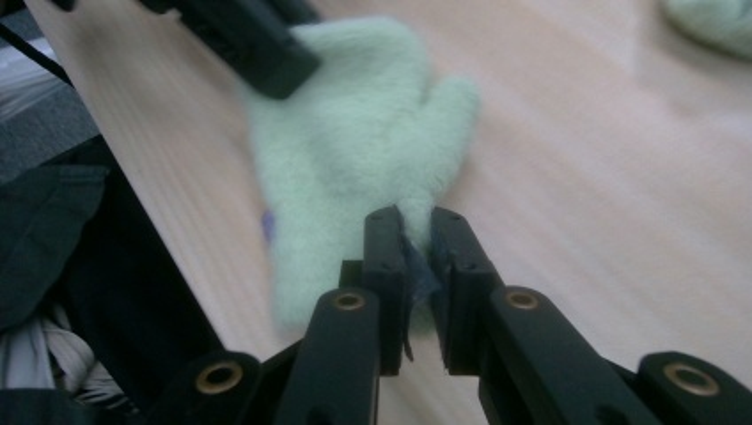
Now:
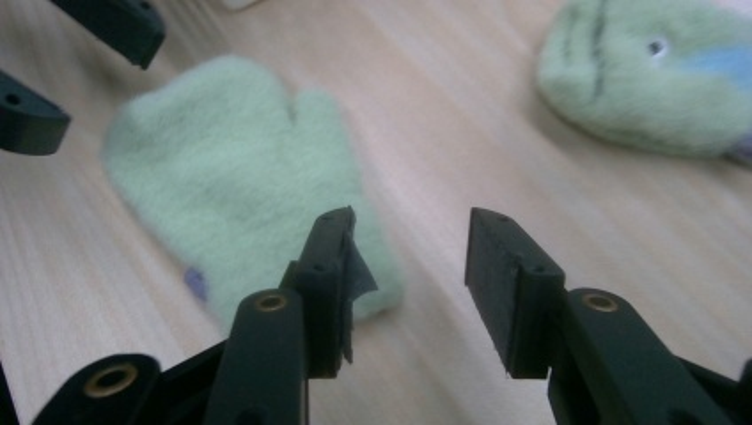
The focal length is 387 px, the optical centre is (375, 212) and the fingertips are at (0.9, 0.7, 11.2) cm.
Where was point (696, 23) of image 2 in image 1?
out of view
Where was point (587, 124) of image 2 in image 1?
[734, 42]
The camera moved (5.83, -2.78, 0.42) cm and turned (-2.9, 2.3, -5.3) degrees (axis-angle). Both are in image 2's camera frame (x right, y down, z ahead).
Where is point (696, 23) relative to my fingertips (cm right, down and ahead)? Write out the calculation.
In image 1: out of view, so can't triangulate
Depth by eye ~ 14.8 cm
Right of the camera = (x - centre x) * depth / focal length = (696 - 375) * 14.8 / 387 = 12.3 cm
Down from the camera = (y - centre y) * depth / focal length = (23 - 212) * 14.8 / 387 = -7.2 cm
From the fingertips = (right, down, depth) - fingertips = (12.3, -7.2, 14.8) - (0.9, 0.7, 11.2) = (11.4, -7.9, 3.6) cm
Would closing now pinch that exact spot? no
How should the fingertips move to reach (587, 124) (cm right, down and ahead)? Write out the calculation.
In image 1: (734, 42)
Lens distortion: small
With the camera's turn undone = (734, 42) rotated by (2.9, -2.3, 5.3) degrees = (728, 58)
Disparity in x = 728 - 587 = 141 px
Pixels from centre = 728 - 375 = 353 px
Depth = (focal length * move right - pixels from centre * move ahead) / disparity = (387 * 5.83 - 353 * 0.42) / 141 = (2256.21 - 148.26) / 141 = 2107.95 / 141 = 14.9 cm
Right of the camera = (x - centre x) * depth / focal length = (587 - 375) * 14.9 / 387 = 8.2 cm
Down from the camera = (y - centre y) * depth / focal length = (124 - 212) * 14.9 / 387 = -3.4 cm
From the fingertips = (right, down, depth) - fingertips = (8.2, -3.4, 14.9) - (0.9, 0.7, 11.2) = (7.3, -4.1, 3.7) cm
Would closing now pinch that exact spot? no
